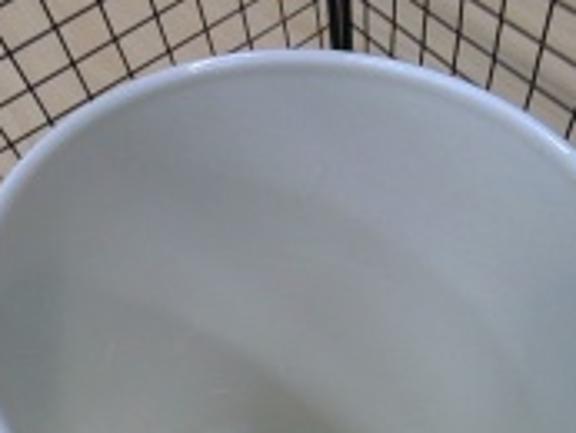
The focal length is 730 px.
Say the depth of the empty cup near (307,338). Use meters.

about 0.116 m

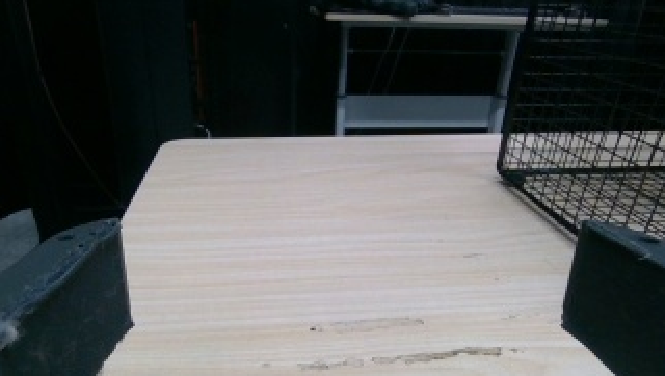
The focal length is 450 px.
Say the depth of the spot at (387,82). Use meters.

about 2.039 m

